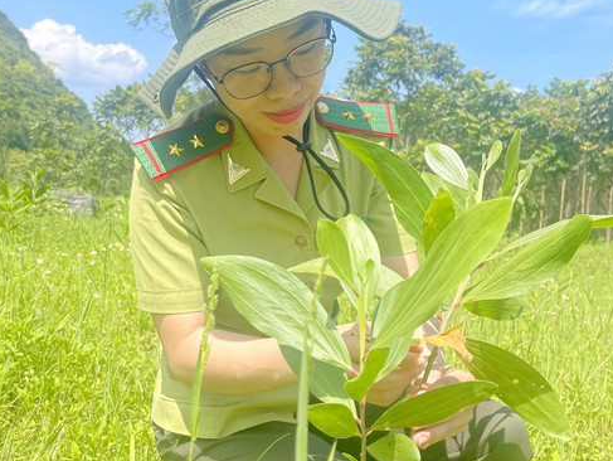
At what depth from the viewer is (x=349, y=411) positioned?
51cm

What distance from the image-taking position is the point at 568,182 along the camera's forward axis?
1694 centimetres

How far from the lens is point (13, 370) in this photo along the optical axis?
1639mm

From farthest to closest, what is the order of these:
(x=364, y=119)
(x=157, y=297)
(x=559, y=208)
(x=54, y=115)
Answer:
(x=54, y=115) > (x=559, y=208) > (x=364, y=119) > (x=157, y=297)

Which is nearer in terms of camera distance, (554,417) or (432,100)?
(554,417)

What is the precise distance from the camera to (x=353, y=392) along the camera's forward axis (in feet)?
1.61

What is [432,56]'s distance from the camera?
24757 millimetres

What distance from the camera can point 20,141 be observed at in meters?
46.2

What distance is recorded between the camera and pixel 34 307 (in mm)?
2090

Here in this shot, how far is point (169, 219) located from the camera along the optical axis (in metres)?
1.22

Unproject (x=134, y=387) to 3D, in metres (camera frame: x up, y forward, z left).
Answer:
(-0.45, 1.74, 0.50)

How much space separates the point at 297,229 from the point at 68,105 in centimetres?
4316

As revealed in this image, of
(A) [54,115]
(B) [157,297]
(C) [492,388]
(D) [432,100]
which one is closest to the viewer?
(C) [492,388]

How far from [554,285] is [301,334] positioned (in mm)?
3247

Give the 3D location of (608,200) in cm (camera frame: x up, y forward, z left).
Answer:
(74, 1592, -768)

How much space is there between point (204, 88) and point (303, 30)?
0.36 metres

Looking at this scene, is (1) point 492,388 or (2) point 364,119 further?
(2) point 364,119

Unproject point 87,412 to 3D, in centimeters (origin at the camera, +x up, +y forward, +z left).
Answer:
(-47, 156, 57)

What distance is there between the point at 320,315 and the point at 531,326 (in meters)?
2.20

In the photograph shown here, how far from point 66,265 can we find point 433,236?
2.71 meters

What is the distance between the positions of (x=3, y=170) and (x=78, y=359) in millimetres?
31413

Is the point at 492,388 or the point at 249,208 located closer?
the point at 492,388

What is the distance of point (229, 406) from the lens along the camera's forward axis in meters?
1.21
